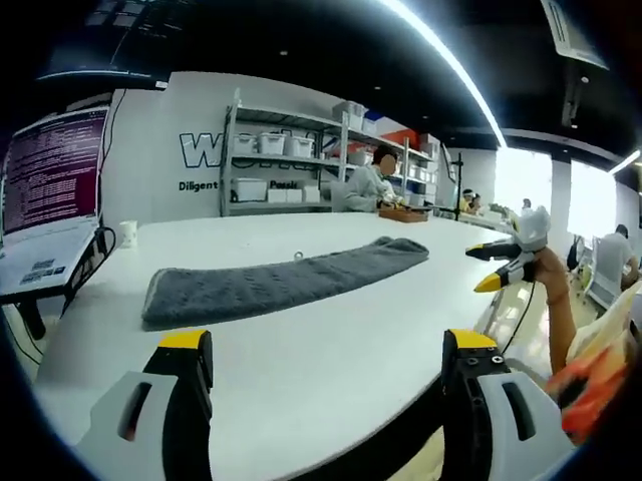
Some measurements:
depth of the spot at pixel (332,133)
The depth is 3.2 meters.
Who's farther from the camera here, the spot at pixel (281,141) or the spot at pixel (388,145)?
The spot at pixel (388,145) is the farther one.
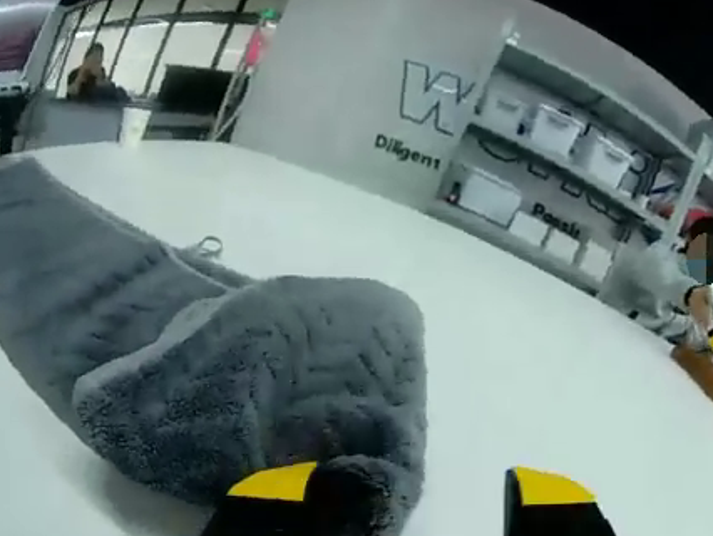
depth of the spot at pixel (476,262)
The depth is 0.5 meters.
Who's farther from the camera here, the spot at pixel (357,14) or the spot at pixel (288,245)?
The spot at pixel (357,14) is the farther one.
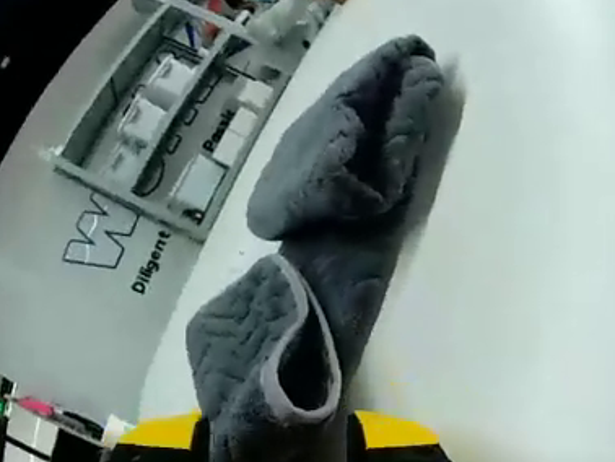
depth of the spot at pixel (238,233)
The depth is 0.6 meters.
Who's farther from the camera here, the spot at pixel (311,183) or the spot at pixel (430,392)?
The spot at pixel (311,183) is the farther one.
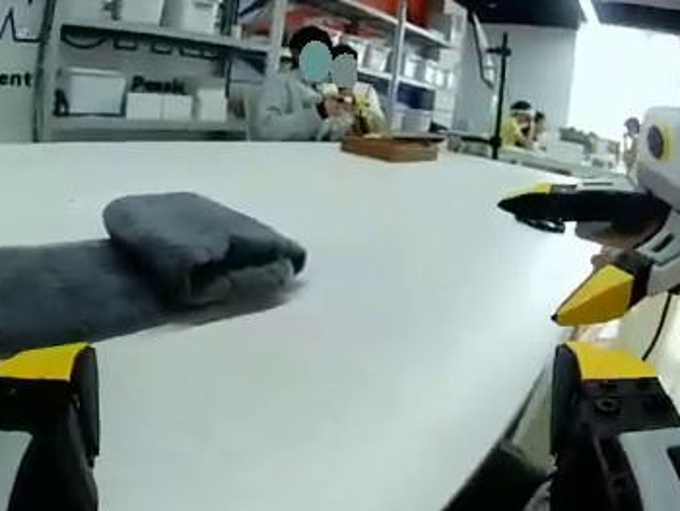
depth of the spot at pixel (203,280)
The depth is 0.3 meters.
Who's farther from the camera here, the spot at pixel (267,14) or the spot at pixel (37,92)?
The spot at pixel (267,14) is the farther one.
